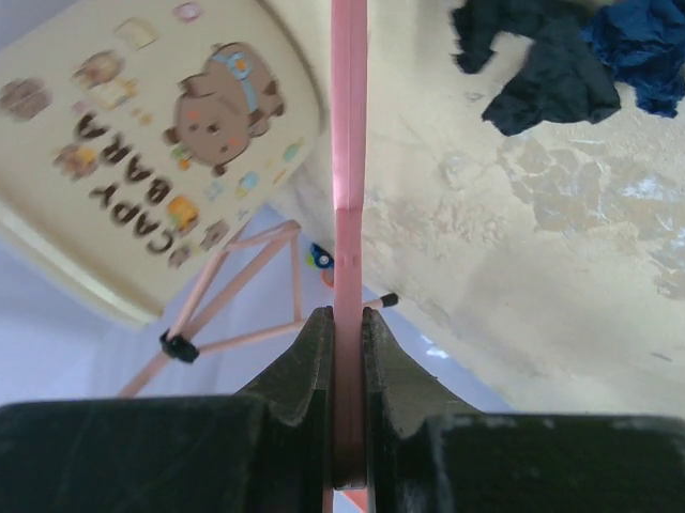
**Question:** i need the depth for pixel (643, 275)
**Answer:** 281 millimeters

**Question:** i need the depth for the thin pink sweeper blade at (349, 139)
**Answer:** 127 millimeters

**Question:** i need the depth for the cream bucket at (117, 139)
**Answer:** 310 millimeters

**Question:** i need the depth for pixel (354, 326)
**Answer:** 125 millimeters

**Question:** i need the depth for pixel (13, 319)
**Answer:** 654 millimeters

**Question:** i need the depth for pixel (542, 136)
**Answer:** 257 millimeters

